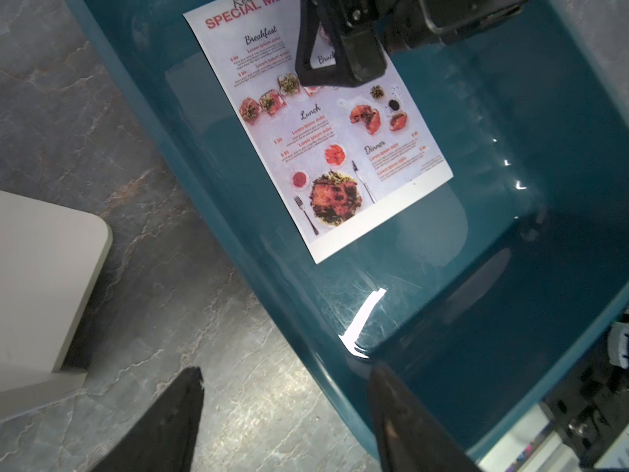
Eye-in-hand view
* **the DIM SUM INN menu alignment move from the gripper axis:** 5.5 cm to the right and 4.6 cm up.
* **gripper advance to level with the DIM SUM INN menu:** 15.4 cm.
